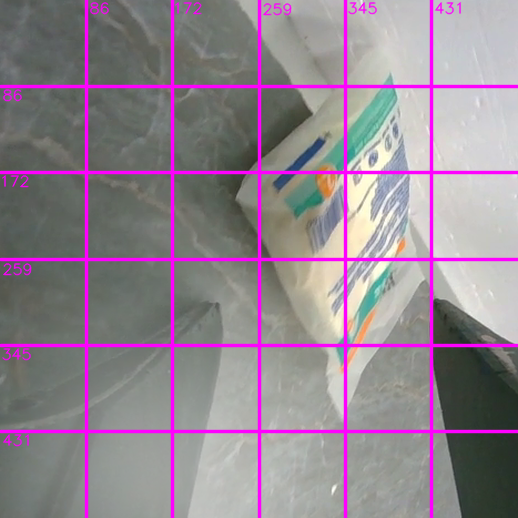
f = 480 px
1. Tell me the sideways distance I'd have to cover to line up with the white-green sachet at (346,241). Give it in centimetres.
Right: 0.8 cm.
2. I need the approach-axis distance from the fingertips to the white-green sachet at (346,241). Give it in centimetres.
2.5 cm.
